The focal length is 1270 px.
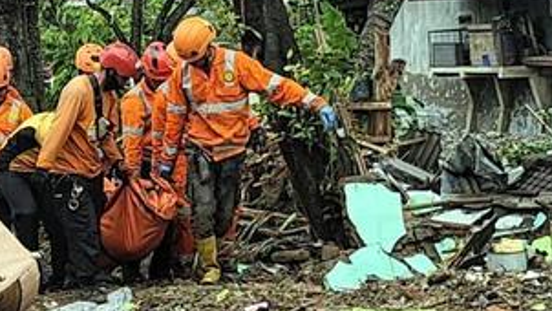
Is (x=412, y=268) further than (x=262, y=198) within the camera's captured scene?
No

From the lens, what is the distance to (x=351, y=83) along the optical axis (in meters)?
9.10

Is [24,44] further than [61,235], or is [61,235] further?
[24,44]

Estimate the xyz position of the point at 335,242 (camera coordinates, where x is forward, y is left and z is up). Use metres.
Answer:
(8.62, -0.40, -0.59)

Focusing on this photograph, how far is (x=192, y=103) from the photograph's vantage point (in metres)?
7.60

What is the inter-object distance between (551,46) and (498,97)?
1303mm

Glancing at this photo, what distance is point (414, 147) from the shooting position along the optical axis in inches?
467

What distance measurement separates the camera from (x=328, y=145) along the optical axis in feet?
27.4

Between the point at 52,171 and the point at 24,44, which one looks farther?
the point at 24,44

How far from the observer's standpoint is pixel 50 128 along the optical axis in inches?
294

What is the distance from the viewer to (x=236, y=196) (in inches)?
312

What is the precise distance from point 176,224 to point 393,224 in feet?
4.57

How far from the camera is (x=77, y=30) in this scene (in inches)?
500

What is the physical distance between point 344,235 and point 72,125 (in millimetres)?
2159

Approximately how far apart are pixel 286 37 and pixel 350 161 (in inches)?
36.7

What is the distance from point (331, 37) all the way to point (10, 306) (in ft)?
18.6

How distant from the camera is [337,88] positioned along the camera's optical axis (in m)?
8.85

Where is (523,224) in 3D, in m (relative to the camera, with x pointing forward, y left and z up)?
(8.44, -1.63, -0.45)

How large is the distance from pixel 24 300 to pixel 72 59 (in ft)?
28.9

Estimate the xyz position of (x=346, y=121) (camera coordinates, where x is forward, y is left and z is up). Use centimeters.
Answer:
(873, -48, 23)

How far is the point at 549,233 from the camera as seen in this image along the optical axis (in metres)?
8.10
